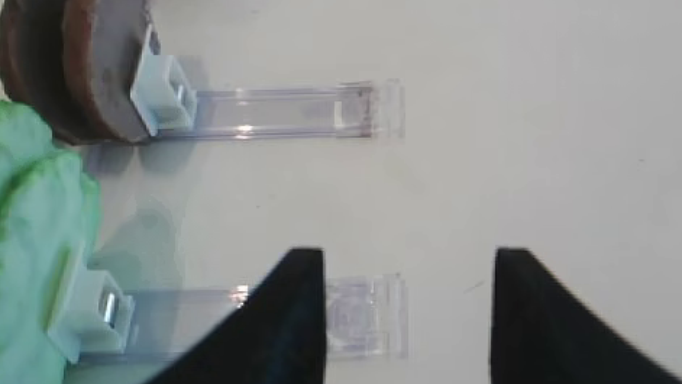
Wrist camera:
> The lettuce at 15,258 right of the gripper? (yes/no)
No
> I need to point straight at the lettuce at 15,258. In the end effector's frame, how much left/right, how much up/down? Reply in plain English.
Shift 13.8 cm left and 5.4 cm down.
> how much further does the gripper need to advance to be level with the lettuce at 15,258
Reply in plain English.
That'd be 12.2 cm.
